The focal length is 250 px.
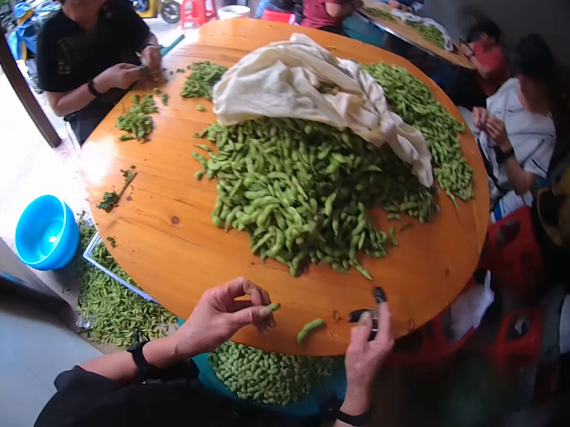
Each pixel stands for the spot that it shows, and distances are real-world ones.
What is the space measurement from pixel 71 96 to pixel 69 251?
774 mm

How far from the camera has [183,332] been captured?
26.8 cm

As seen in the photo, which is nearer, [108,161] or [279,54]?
[279,54]

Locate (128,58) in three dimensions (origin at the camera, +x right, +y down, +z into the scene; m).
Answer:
(-0.587, -0.597, 0.689)

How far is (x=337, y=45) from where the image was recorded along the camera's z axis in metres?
1.043

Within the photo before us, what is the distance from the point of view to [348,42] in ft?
3.298

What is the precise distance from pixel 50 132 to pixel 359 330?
225.4 centimetres

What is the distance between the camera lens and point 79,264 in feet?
3.121

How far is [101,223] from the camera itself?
391mm

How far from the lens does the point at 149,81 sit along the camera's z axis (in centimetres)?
59.7

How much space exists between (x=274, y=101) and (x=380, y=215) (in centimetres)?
30.7

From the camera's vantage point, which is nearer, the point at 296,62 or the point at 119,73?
the point at 296,62

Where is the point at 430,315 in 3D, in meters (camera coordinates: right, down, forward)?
(0.302, 0.211, 0.418)

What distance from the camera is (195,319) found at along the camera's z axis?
0.275 meters

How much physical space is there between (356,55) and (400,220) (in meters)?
0.947

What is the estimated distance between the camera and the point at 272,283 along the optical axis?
16.20 inches

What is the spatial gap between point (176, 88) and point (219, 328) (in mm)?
621

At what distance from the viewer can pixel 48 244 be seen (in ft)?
2.912

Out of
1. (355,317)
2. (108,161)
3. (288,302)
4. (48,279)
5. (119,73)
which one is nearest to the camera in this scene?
(355,317)

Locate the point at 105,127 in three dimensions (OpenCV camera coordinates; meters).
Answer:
(-0.456, -0.214, 0.495)

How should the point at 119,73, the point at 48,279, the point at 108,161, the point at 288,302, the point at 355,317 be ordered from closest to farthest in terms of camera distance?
the point at 355,317
the point at 288,302
the point at 108,161
the point at 119,73
the point at 48,279

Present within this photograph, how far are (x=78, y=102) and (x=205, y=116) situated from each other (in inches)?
17.56

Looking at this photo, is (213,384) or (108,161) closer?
(213,384)
